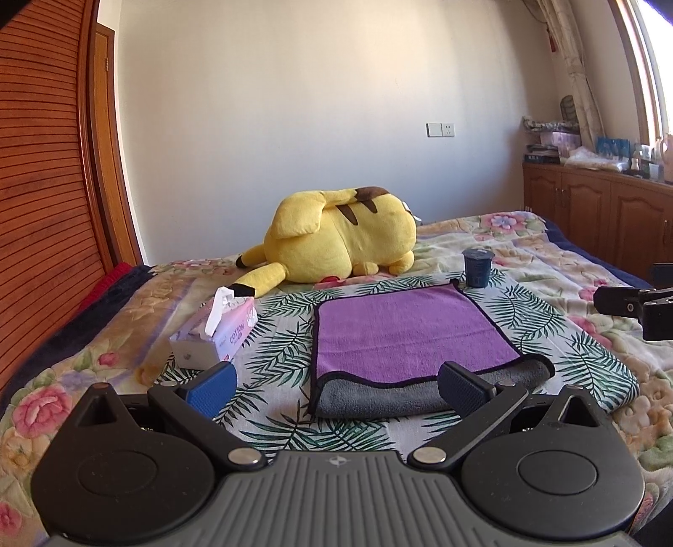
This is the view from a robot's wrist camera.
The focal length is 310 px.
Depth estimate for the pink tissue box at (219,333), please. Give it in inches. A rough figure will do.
I'd estimate 17 in.
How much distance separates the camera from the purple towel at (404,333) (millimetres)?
474 mm.
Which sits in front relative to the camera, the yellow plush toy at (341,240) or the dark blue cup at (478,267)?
The nearer one is the dark blue cup.
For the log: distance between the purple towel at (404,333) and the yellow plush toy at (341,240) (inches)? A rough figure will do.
~14 in
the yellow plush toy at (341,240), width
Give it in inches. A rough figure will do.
It measures about 9 in.
